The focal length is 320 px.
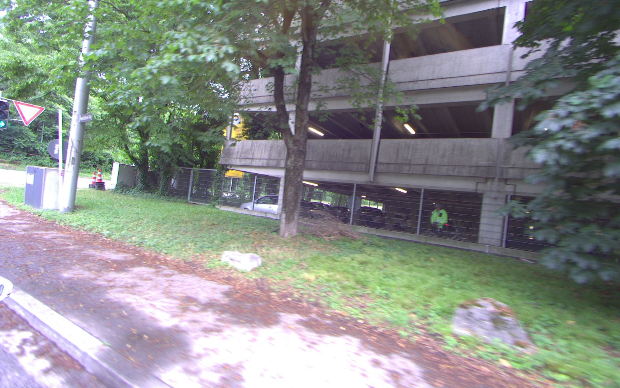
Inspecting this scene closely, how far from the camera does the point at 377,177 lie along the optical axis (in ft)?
38.8

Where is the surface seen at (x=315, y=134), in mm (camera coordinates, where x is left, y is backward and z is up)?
(-265, -19206, 3961)

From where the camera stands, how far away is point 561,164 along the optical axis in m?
3.61

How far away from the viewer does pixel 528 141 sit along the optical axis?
5194 mm

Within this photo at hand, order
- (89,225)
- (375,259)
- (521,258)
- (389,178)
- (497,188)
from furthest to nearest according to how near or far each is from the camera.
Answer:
1. (389,178)
2. (497,188)
3. (521,258)
4. (89,225)
5. (375,259)

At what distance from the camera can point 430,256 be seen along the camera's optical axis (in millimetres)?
7423

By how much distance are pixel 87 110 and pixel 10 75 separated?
17.9 ft

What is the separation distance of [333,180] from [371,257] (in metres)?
6.43

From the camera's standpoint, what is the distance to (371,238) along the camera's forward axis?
30.5 ft

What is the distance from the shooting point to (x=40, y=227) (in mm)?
7406

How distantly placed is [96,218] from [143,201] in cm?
497

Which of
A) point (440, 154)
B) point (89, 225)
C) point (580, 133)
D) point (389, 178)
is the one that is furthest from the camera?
point (389, 178)

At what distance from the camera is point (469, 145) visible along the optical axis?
10.1 m

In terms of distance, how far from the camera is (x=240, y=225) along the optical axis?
10141 millimetres

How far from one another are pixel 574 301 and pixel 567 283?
148cm

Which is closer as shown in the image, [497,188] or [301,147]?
[301,147]

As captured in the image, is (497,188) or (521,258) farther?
(497,188)

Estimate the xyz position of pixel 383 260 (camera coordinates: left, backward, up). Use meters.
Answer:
(-1.45, -6.41, -1.12)

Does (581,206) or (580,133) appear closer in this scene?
(580,133)

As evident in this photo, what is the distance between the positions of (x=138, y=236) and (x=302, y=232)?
3.97 meters

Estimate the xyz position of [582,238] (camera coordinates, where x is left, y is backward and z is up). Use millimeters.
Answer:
(-3446, -4051, -438)

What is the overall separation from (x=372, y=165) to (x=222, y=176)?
808cm

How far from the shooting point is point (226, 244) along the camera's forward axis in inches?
279
